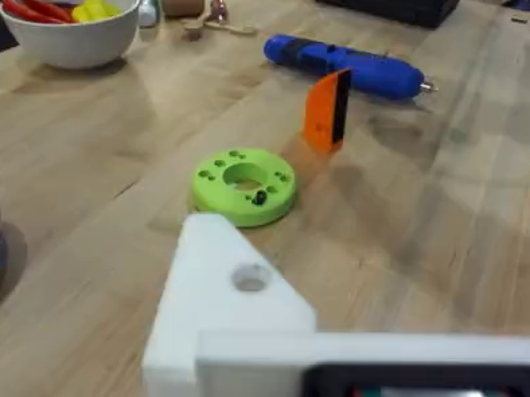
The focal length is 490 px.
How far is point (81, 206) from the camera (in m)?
0.403
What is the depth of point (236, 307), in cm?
12.9
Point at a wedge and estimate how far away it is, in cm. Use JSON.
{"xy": [327, 111], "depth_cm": 47.2}
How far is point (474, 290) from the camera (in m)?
0.363
